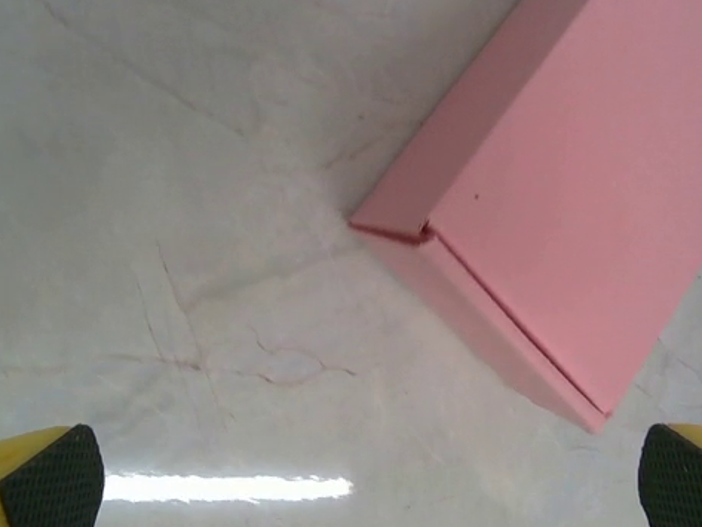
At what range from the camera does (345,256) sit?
0.18 meters

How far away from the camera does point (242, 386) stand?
17.4cm

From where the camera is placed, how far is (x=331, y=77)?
0.570 ft

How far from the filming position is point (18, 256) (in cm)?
14.3

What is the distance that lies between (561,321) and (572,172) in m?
0.04

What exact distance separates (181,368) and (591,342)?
12.3 cm

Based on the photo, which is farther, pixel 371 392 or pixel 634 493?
pixel 634 493

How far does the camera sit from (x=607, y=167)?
0.17 metres

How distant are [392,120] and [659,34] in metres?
0.09

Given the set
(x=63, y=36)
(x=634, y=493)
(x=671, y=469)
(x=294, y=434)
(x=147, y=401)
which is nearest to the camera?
(x=671, y=469)

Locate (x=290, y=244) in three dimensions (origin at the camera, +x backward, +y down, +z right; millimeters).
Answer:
(-175, -6, -18)

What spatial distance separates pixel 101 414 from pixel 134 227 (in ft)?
0.17

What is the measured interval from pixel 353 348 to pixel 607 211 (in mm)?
90

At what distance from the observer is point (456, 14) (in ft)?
0.63

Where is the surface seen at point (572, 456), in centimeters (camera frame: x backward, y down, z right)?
(-24.6, 8.1, 9.3)

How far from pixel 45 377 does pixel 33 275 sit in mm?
26

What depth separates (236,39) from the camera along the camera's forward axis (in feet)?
0.52

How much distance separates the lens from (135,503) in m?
0.16

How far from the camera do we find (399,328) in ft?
0.65

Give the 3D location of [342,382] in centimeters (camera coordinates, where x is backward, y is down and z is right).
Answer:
(-19.0, 3.8, -0.3)

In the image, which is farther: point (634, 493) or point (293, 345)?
point (634, 493)

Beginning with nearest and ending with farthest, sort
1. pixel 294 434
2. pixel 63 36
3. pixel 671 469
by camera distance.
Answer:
pixel 671 469 < pixel 63 36 < pixel 294 434

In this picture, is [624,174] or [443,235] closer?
[443,235]
